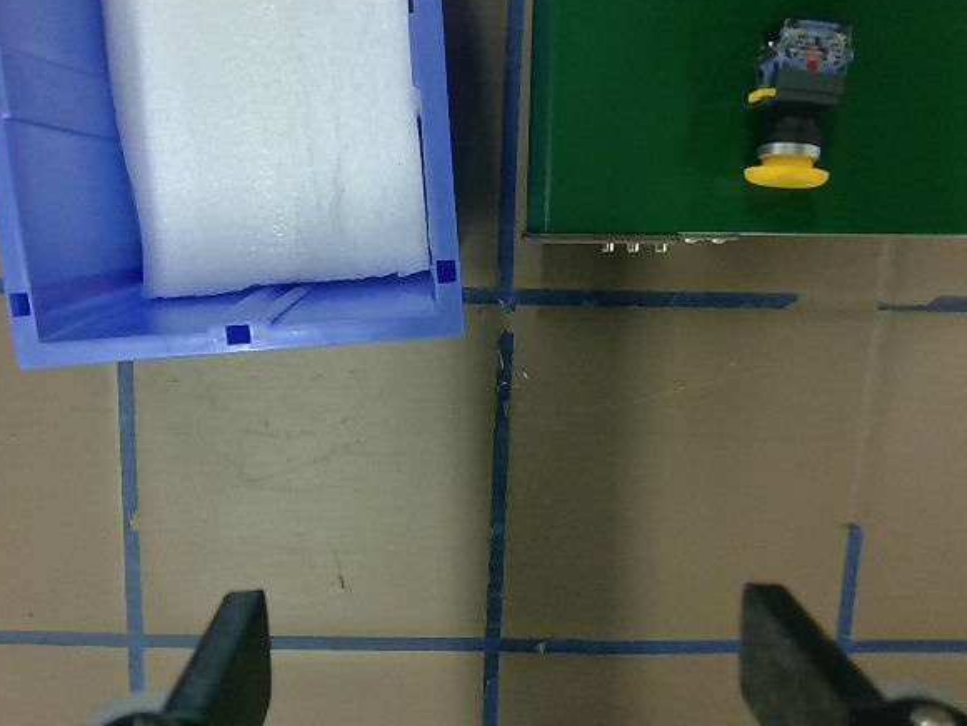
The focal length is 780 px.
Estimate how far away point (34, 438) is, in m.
0.502
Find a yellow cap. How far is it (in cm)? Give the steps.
Location: (784, 171)
Endpoints: (744, 171), (826, 171)
Apparent size = 826 - 744 = 82 px
Real size: about 4.0 cm
Distance from the camera = focal length * real size / apparent size = 780 * 4.0 / 82 = 38.0 cm
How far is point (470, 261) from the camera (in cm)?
48.6
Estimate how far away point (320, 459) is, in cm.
50.8
